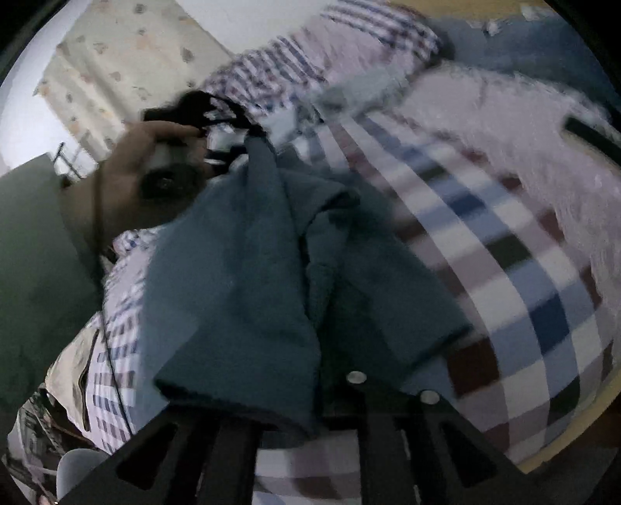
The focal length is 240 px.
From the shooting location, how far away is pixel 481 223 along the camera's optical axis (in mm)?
118

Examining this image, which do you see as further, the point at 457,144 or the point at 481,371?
the point at 457,144

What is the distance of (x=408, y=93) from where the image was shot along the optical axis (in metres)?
0.34

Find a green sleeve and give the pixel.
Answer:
[35,253]

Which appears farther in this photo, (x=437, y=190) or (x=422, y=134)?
(x=422, y=134)

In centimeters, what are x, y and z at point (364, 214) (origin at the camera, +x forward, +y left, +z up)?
(16.8, -4.3, 4.1)

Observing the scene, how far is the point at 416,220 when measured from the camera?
0.15m

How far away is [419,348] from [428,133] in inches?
9.24

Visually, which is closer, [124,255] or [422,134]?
[422,134]

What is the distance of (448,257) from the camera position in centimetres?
12.1

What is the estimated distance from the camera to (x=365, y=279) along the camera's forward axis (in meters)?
0.14

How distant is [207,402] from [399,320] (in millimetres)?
95

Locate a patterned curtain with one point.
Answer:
(117, 58)

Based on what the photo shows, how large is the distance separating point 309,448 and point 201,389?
86 mm

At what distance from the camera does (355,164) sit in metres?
0.26

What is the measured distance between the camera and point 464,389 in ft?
0.26

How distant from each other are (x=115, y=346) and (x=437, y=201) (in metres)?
0.51

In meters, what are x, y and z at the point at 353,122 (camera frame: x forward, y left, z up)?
(0.365, -0.085, 0.263)

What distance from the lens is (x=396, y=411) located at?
65 mm
